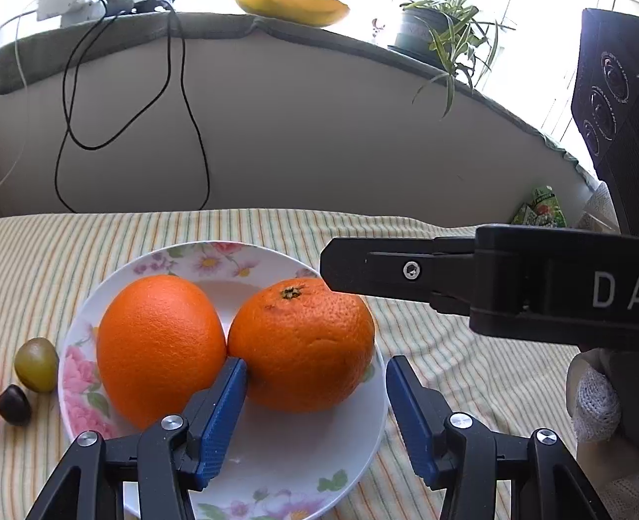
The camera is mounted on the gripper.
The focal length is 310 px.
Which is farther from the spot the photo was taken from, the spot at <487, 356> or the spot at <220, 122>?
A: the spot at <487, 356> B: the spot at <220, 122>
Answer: B
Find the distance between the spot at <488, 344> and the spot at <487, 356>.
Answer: 1.6 cm
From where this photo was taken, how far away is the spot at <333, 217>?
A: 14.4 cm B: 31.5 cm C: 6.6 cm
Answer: B
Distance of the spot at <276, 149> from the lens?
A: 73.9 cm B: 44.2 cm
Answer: B
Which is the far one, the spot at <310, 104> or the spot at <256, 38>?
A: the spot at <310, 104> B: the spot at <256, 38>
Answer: A
